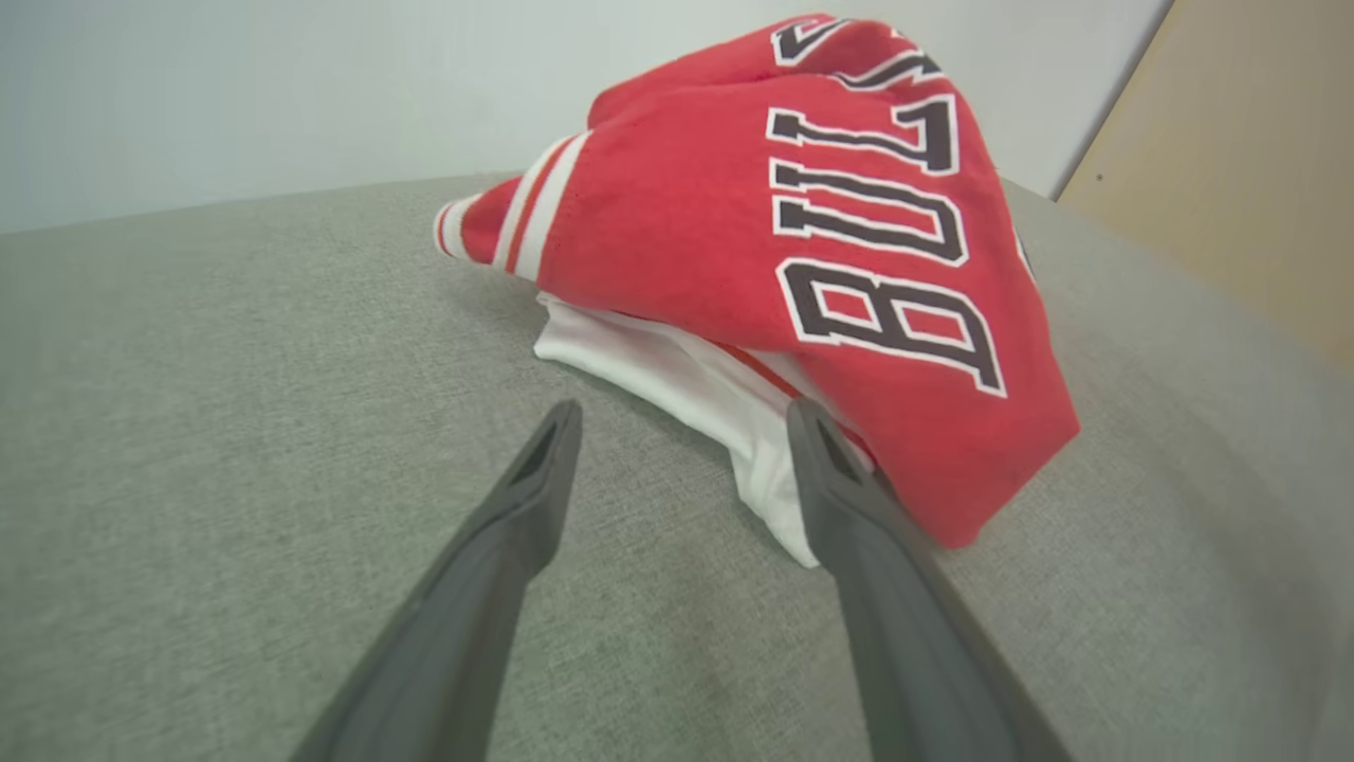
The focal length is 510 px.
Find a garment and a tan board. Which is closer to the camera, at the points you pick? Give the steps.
Garment: at (783, 243), depth ~ 14.2 cm
Tan board: at (1237, 159), depth ~ 82.3 cm
Comparison: 14.2 < 82.3
Closer: garment
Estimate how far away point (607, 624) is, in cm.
13.2
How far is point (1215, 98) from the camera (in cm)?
82.2
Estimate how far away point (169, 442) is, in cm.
14.1
